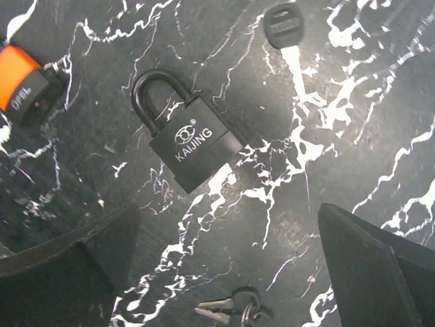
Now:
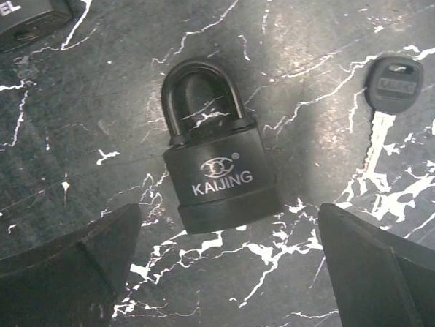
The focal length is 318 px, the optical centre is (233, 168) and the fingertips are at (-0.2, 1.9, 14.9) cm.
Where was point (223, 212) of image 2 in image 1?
[202, 164]
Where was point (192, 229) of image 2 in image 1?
[188, 187]
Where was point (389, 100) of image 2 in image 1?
[285, 37]
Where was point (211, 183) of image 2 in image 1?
[185, 147]
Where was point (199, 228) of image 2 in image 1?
[192, 184]
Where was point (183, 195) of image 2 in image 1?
[172, 165]
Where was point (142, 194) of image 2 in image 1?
[153, 186]
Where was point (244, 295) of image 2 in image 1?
[261, 236]
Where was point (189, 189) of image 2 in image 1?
[174, 159]
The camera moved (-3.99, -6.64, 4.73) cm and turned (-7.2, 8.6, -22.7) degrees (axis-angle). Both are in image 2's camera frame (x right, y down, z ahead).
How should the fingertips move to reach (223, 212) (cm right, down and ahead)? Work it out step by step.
Same point in image 1: (202, 164)
Lens distortion: small
Without the rotation = (202, 164) rotated by (7.2, -8.6, 22.7) degrees = (165, 102)
Parallax in y = 102 − 212 = -110 px
Pixels from centre = 102 − 168 = -66 px
Depth = (focal length × move down − pixels from centre × move ahead) / parallax = (318 × (-6.64) − (-66) × 4.73) / (-110) = (-2111.52 − (-312.18)) / (-110) = -1799.34 / (-110) = 16.4 cm
Right of the camera = (x − centre x) × depth / focal length = (223 − 233) × 16.4 / 318 = -0.5 cm
Down from the camera = (y − centre y) × depth / focal length = (212 − 168) × 16.4 / 318 = 2.3 cm
Offset = (right, down, depth) − fingertips = (-0.5, 2.3, 16.4) − (-0.2, 1.9, 14.9) = (-0.3, 0.4, 1.5) cm
Would the fingertips close on that exact spot? maybe
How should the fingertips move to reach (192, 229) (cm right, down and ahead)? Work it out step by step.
Same point in image 1: (188, 187)
Lens distortion: small
Without the rotation = (188, 187) rotated by (7.2, -8.6, 22.7) degrees = (143, 119)
Parallax in y = 119 − 229 = -110 px
Pixels from centre = 119 − 168 = -49 px
Depth = (focal length × move down − pixels from centre × move ahead) / parallax = (318 × (-6.64) − (-49) × 4.73) / (-110) = (-2111.52 − (-231.77)) / (-110) = -1879.75 / (-110) = 17.1 cm
Right of the camera = (x − centre x) × depth / focal length = (192 − 233) × 17.1 / 318 = -2.2 cm
Down from the camera = (y − centre y) × depth / focal length = (229 − 168) × 17.1 / 318 = 3.3 cm
Offset = (right, down, depth) − fingertips = (-2.2, 3.3, 17.1) − (-0.2, 1.9, 14.9) = (-2.0, 1.4, 2.2) cm
Would the fingertips close on that exact spot? no
